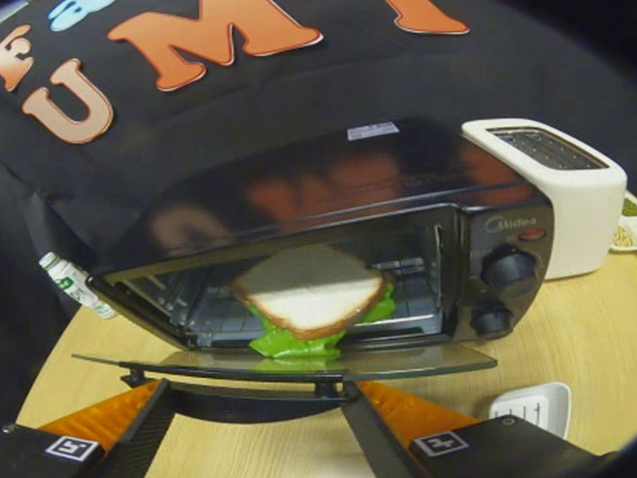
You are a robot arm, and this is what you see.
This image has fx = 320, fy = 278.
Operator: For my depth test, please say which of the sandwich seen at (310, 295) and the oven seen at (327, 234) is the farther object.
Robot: The sandwich.
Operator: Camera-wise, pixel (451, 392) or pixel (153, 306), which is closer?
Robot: Pixel (451, 392).
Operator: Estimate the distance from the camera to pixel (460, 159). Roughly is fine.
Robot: Around 0.22 meters.
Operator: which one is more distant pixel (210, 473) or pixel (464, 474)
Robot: Pixel (210, 473).
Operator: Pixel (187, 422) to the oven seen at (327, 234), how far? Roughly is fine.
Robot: Around 0.30 meters.
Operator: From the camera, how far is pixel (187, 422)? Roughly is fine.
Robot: Around 0.28 meters.
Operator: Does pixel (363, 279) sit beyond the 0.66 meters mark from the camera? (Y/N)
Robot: N.
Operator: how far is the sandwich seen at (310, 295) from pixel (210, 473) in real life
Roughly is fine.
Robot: Around 0.24 meters.
